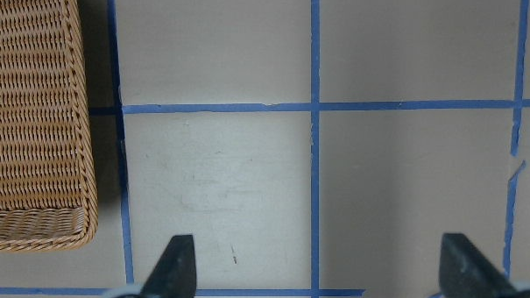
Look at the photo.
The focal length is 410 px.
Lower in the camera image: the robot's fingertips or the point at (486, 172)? The robot's fingertips.
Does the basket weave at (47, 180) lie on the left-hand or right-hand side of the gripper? Left.
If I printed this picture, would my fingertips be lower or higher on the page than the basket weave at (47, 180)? Lower.
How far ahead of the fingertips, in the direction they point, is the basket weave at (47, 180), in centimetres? About 31.5cm.
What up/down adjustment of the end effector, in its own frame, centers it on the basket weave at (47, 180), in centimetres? 7.2cm down.
